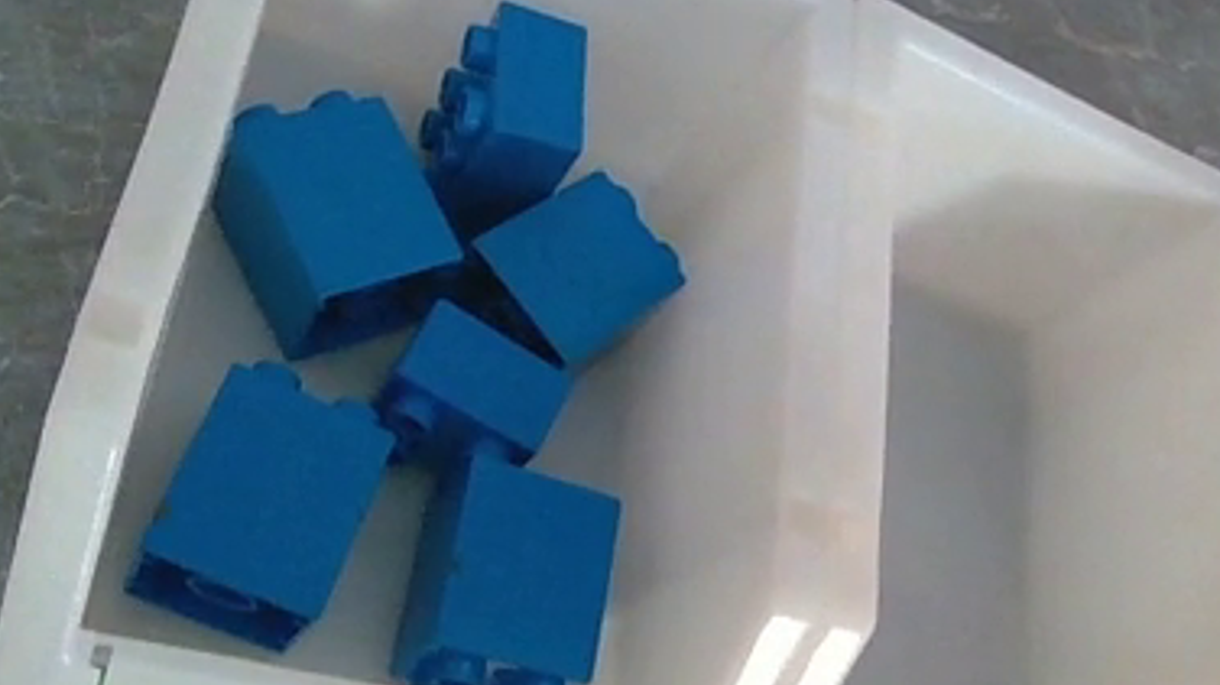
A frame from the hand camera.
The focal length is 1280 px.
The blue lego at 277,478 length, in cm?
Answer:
My estimate is 4.4 cm.
